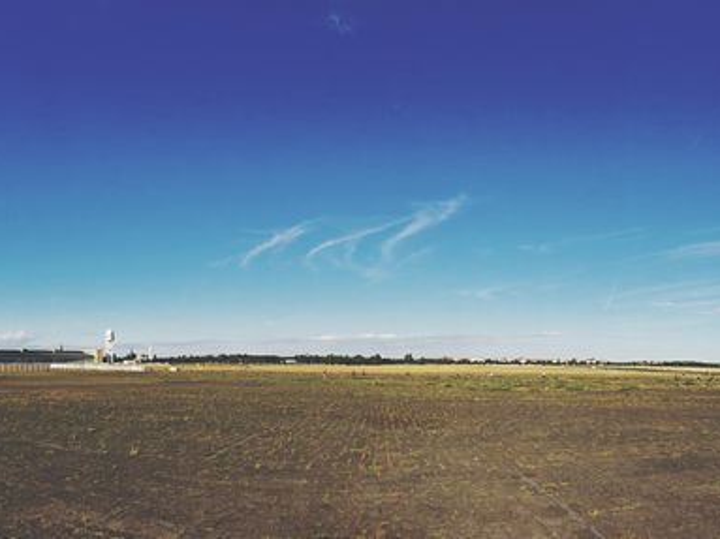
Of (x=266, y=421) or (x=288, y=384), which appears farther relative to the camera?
(x=288, y=384)

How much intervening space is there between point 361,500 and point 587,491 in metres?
3.11

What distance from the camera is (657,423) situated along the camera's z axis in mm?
29333

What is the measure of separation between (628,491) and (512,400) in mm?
31850

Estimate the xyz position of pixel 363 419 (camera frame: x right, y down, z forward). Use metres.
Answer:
(0.29, 4.49, 32.65)

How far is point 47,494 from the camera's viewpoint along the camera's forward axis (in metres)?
16.0

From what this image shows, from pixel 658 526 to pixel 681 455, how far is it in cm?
849

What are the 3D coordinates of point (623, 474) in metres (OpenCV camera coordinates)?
(4.23, 3.37, 16.70)

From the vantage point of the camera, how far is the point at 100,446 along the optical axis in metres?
24.1

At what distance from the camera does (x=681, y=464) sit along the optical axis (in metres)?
17.9

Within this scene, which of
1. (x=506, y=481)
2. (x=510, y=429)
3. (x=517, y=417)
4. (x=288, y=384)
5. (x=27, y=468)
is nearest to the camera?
(x=506, y=481)

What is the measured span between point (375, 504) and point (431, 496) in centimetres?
91

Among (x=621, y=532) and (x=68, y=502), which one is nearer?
(x=621, y=532)

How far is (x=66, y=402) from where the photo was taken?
152 feet

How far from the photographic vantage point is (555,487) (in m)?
15.2

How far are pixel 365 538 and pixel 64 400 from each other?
1512 inches

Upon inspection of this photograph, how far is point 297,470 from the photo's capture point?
18.4 m

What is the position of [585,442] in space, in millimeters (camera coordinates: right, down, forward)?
(4949, 3869, 22963)

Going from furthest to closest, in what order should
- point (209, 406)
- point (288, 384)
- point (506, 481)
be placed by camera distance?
point (288, 384), point (209, 406), point (506, 481)

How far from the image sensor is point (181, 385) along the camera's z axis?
72.0m

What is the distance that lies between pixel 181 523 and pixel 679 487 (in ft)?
22.1

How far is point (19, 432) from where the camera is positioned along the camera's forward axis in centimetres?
2833

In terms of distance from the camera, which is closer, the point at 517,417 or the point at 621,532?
the point at 621,532
